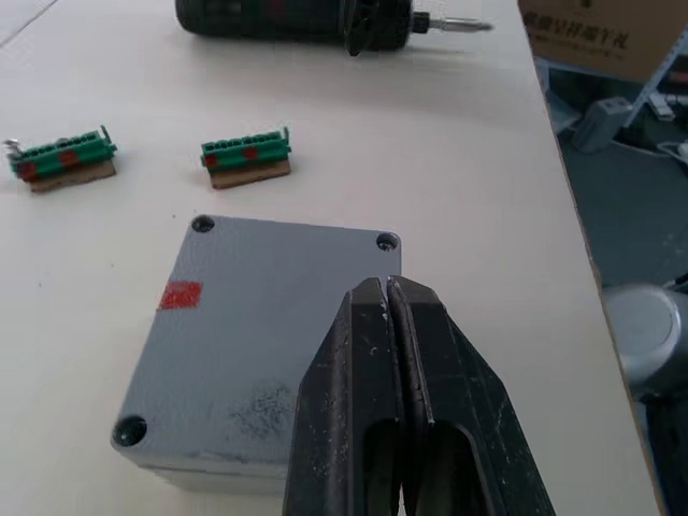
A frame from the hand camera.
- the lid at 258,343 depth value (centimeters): 11.7
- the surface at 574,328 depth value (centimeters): 19.4
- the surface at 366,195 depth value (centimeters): 23.3
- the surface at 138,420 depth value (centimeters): 10.5
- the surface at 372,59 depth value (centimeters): 31.5
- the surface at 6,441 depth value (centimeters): 14.6
